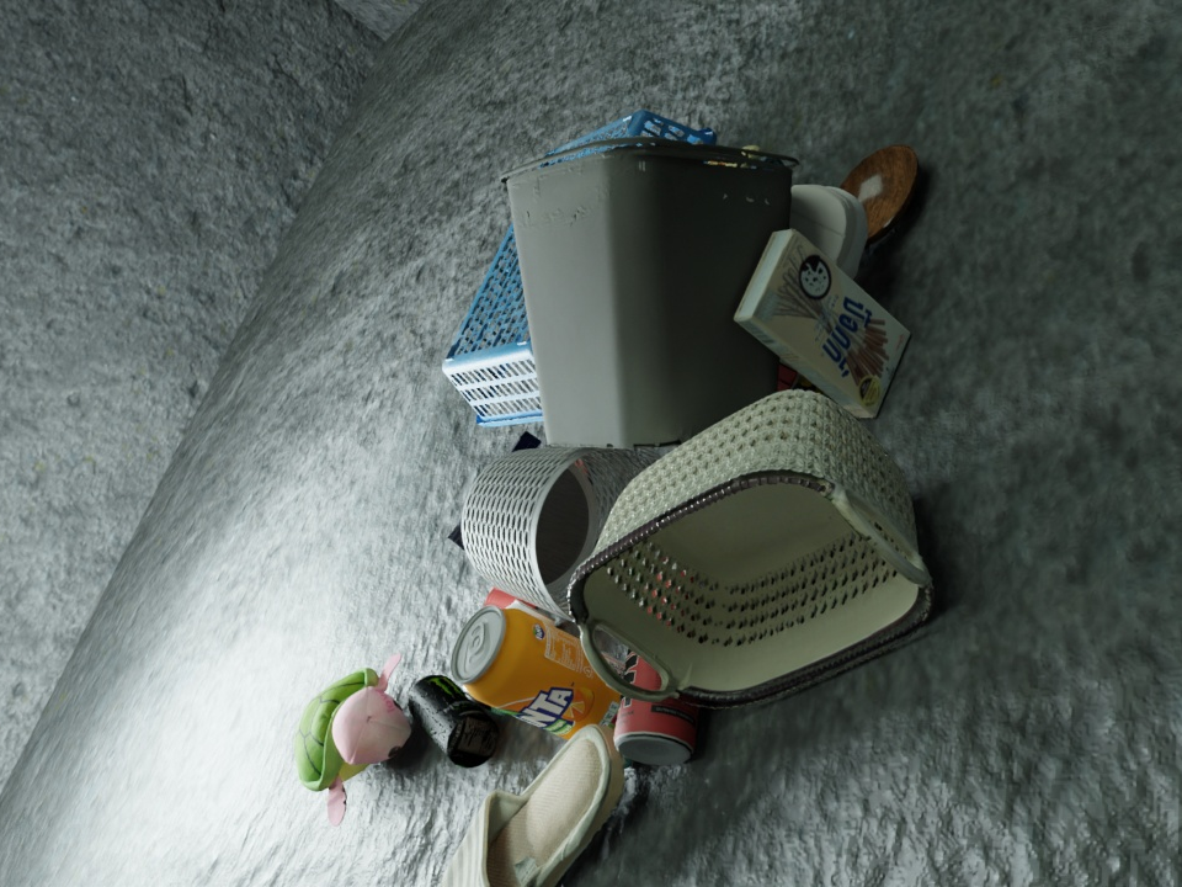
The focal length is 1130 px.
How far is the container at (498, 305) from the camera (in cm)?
125.2
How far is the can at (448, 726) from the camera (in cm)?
110.4
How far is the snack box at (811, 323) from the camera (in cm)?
88.4
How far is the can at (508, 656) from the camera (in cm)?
108.0
